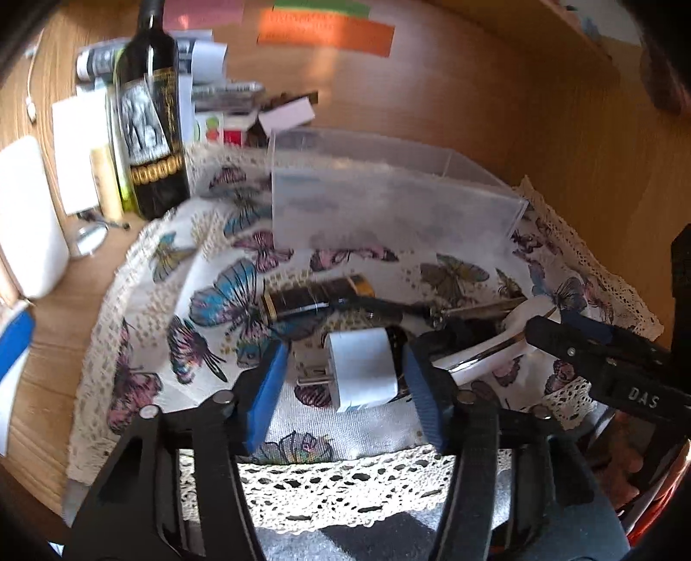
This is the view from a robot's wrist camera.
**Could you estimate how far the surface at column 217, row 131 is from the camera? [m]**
Depth: 0.256 m.

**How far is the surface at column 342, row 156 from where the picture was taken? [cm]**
I'd say 33.2 cm.

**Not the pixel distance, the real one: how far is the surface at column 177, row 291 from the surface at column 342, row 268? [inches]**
Roughly 5.0 in.

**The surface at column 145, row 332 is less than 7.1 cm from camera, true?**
No

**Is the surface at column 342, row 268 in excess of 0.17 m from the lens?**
Yes

